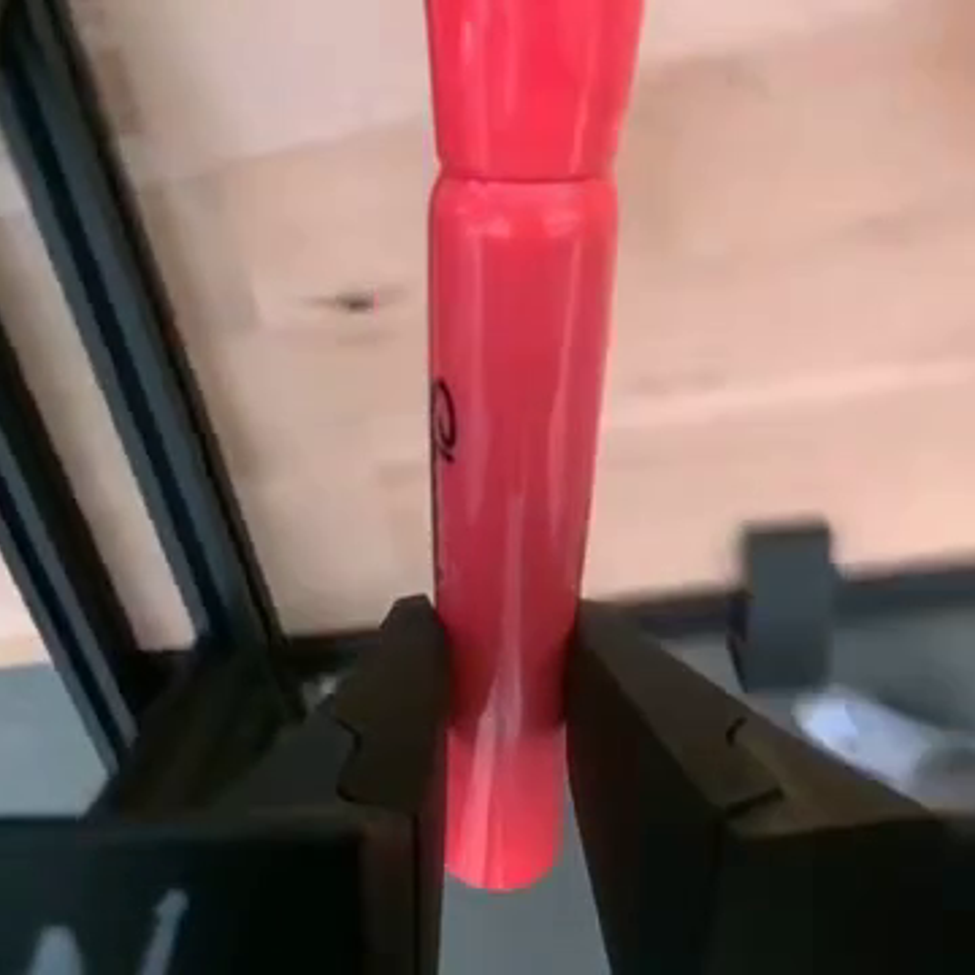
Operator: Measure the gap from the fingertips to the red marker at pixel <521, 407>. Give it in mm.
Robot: The red marker at pixel <521, 407> is 40 mm away.
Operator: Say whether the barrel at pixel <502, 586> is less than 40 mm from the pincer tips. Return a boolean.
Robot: true
